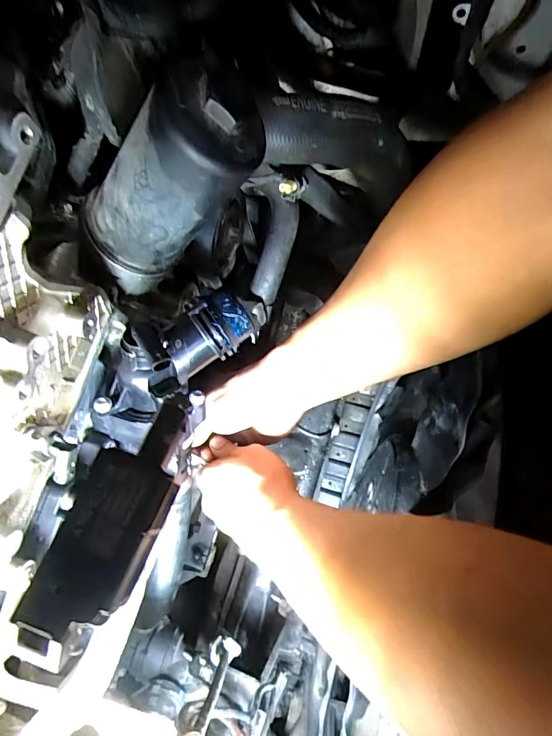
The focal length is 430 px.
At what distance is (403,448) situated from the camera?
15.40 inches

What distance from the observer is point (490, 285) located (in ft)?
0.663

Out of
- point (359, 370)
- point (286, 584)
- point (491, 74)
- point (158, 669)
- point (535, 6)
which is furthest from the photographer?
point (158, 669)

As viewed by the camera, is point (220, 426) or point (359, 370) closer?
point (359, 370)

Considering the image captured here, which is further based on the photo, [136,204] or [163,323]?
[163,323]

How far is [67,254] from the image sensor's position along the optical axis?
273 millimetres

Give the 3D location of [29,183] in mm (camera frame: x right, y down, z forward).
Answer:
(-137, -102, 242)

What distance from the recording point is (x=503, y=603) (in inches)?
4.25

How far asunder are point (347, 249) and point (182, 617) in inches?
24.69

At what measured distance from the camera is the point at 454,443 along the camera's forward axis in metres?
0.318

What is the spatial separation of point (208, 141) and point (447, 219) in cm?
12.0

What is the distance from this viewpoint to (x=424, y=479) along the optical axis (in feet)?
1.153

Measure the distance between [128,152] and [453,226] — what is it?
0.170 meters

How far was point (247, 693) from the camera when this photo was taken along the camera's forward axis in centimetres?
41.4

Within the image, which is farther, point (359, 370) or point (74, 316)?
point (359, 370)

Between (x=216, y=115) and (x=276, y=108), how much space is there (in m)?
0.091

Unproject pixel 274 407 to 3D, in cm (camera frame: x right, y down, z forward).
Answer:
(-0.1, 3.3, 35.5)

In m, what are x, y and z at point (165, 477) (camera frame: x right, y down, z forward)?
(-0.081, 0.080, 0.316)

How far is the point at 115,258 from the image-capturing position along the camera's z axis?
0.293 metres

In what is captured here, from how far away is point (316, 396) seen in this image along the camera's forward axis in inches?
13.20

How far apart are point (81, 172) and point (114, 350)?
0.406ft

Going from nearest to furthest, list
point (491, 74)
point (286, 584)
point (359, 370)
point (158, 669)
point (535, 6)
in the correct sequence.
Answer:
point (286, 584), point (359, 370), point (535, 6), point (491, 74), point (158, 669)

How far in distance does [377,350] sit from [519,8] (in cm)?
29.7
